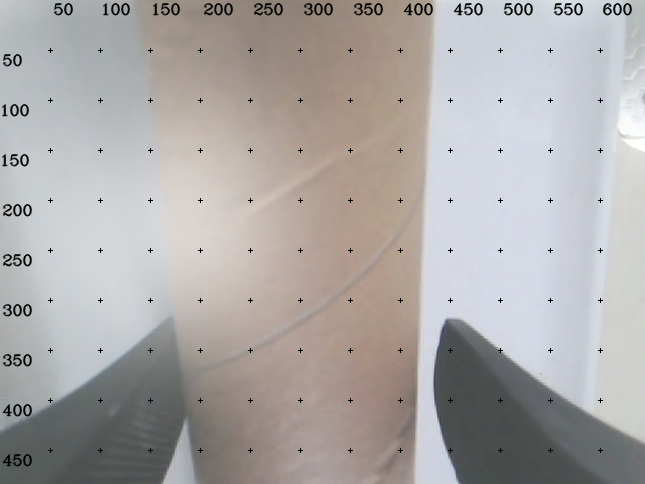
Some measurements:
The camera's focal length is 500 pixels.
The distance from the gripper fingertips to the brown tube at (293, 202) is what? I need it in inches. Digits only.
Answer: 2.0
